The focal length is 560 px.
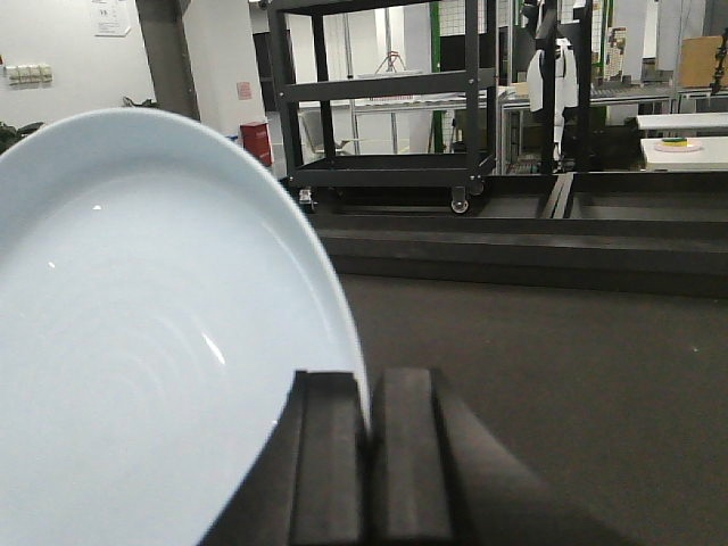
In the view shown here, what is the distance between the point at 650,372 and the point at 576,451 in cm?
19.1

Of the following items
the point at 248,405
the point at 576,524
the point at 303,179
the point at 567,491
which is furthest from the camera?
the point at 303,179

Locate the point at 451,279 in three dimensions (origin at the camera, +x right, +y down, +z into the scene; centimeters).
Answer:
(16.1, 4.7, 104.2)

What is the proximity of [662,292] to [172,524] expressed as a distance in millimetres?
925

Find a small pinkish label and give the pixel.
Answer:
(245,88)

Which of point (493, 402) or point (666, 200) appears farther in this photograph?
point (666, 200)

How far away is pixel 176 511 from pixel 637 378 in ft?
2.226

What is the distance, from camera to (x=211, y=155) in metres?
0.168

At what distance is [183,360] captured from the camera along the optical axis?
0.173 metres

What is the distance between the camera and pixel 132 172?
7.23 inches

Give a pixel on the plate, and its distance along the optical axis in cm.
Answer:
(148, 341), 17.7 cm

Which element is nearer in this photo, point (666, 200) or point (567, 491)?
point (567, 491)

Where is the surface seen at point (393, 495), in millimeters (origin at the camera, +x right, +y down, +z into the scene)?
(4, 34, 79)

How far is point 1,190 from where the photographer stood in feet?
0.602

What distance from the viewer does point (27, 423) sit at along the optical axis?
0.587 feet

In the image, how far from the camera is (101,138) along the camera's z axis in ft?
0.590

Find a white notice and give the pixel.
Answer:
(109, 15)

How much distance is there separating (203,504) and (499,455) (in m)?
0.114

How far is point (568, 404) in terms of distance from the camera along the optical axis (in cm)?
67.5

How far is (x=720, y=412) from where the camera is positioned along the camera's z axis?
0.632 metres

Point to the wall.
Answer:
[56,51]
